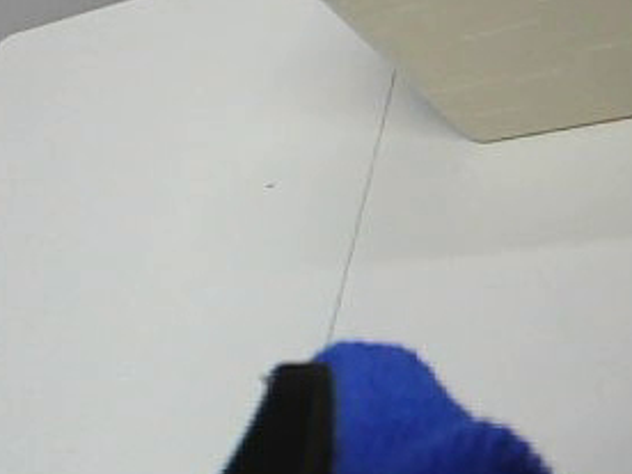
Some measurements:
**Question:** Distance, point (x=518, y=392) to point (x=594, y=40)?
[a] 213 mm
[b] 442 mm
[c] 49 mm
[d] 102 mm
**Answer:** a

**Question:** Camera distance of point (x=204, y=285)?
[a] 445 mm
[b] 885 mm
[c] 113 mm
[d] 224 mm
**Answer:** b

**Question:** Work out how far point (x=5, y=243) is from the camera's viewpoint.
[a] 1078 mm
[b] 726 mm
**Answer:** a

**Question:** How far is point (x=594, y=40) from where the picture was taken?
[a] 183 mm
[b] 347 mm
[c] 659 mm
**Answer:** c

